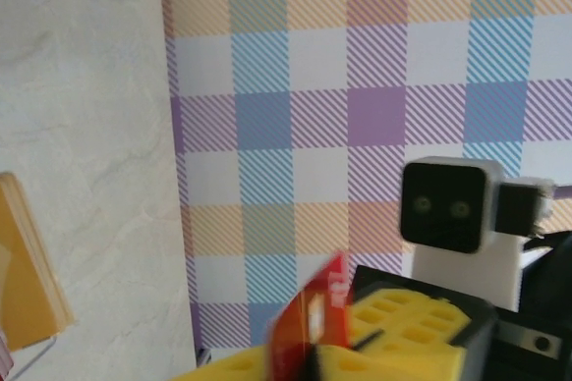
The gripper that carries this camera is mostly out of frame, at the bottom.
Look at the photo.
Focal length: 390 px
What's the distance to the card at (314, 310) from the camera position, in cm? A rough figure will do. Answer in a sentence. From the lens, the card at (314, 310) is about 9 centimeters away.
Looking at this wrist-camera photo, should the end effector go up or down to be pointed right at the card at (314, 310)? Answer in a sentence. Pointing the TCP at the card at (314, 310) means moving it in the image up.
